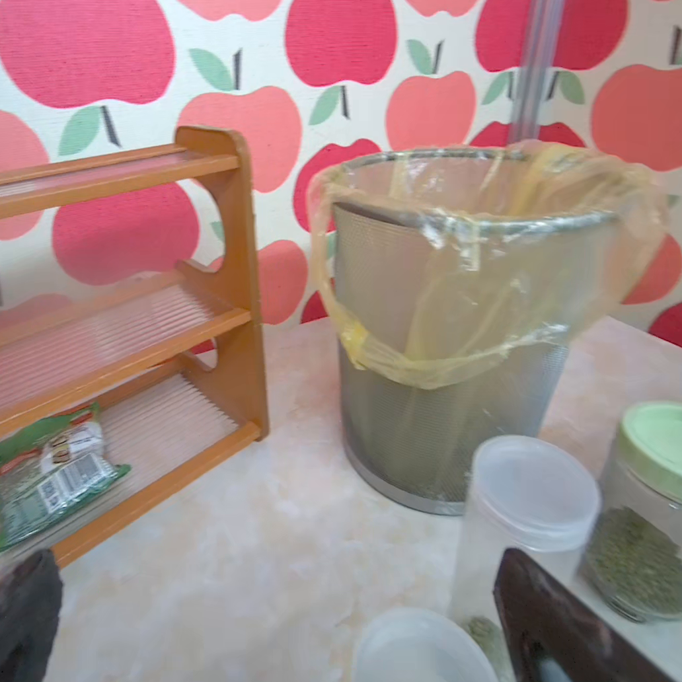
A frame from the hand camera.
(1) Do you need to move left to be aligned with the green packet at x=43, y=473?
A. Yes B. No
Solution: A
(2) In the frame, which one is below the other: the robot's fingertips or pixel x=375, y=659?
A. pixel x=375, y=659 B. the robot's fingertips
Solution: A
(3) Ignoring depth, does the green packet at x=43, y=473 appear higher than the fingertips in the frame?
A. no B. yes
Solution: B
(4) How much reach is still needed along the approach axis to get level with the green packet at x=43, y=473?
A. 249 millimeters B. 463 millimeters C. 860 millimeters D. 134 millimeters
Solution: A
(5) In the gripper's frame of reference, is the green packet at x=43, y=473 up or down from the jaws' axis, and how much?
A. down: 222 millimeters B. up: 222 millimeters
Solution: A
